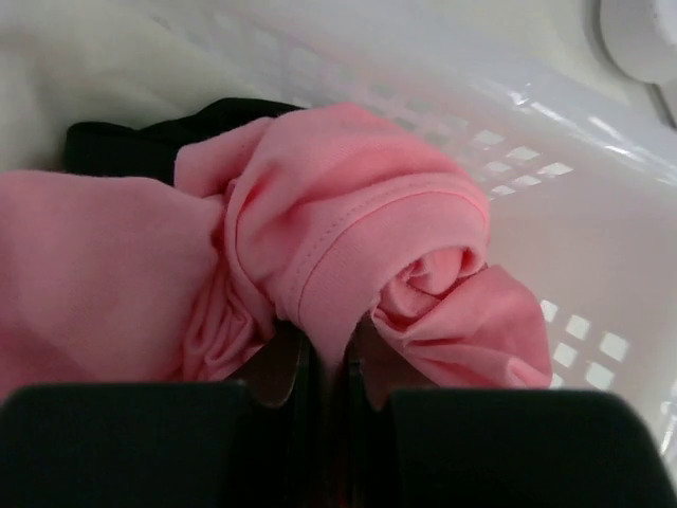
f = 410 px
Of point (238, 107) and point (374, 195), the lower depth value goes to point (374, 195).
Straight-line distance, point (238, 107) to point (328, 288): 8.3 centimeters.
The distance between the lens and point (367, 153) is 11.9 centimeters.
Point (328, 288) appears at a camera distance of 10.5 centimeters.
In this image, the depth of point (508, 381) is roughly 11.1 centimeters.
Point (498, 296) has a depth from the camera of 13.9 centimeters.
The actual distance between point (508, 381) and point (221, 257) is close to 9.0 centimeters.
